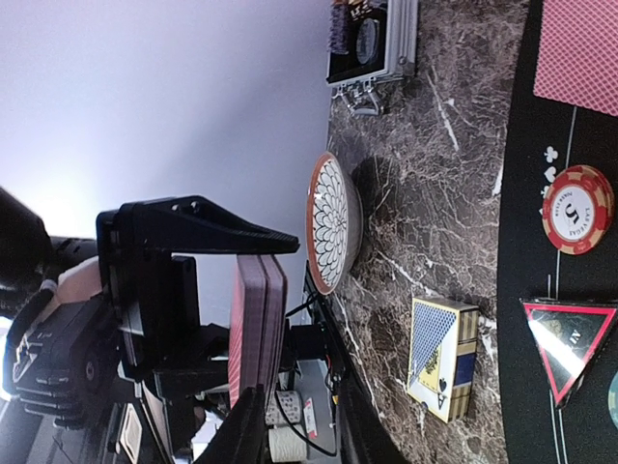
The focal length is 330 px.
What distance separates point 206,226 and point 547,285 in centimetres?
18.6

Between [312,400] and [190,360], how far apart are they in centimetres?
57.5

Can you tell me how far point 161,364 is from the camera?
0.16 m

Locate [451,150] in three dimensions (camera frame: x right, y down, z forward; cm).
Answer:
(12.2, -6.6, 24.2)

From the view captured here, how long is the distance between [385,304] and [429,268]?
0.317 feet

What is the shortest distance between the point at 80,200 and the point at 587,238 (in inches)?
29.18

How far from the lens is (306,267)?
730 mm

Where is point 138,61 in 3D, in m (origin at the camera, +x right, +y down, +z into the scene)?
(-0.297, -0.314, 0.502)

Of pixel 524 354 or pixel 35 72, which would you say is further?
pixel 35 72

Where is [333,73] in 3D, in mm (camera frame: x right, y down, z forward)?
(49, -232, 446)

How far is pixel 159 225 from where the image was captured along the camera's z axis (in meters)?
0.15

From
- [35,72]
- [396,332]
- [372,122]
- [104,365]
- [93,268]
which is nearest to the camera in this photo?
[104,365]

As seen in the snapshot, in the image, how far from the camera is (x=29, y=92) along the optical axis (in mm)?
465

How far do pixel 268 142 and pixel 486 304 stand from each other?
0.49 m

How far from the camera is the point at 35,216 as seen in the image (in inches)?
6.50

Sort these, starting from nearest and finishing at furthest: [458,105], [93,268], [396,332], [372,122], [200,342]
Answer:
[93,268]
[200,342]
[458,105]
[396,332]
[372,122]

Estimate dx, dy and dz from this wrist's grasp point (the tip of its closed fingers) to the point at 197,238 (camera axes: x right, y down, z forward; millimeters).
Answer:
(-48, -49, 57)

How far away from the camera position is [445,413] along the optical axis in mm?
206

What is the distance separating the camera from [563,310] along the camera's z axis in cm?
12.8

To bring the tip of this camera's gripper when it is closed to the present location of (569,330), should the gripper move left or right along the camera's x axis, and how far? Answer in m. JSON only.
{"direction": "right", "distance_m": 0.134}

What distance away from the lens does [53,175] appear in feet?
1.76

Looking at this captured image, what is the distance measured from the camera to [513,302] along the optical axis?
175 millimetres

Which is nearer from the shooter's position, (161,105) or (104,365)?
(104,365)

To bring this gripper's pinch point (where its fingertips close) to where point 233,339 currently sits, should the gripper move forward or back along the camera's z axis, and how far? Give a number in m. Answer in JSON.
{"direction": "forward", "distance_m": 0.051}

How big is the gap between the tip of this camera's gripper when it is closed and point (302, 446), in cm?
77.1

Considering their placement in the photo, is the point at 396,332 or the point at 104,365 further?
the point at 396,332

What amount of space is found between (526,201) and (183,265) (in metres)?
0.21
